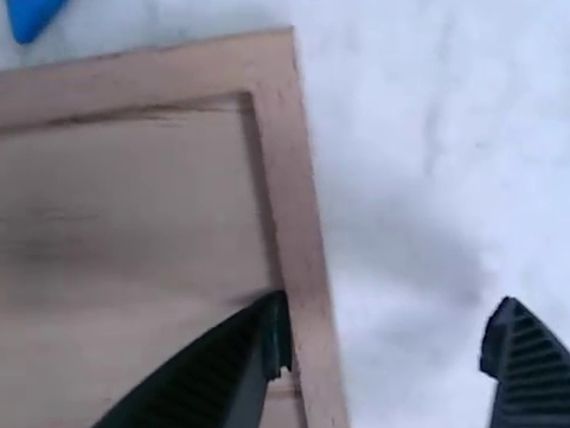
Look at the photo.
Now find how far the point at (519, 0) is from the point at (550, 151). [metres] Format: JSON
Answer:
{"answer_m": 0.030}
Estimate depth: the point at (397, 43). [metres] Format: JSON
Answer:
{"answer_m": 0.102}
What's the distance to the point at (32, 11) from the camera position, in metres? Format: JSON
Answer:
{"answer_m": 0.102}
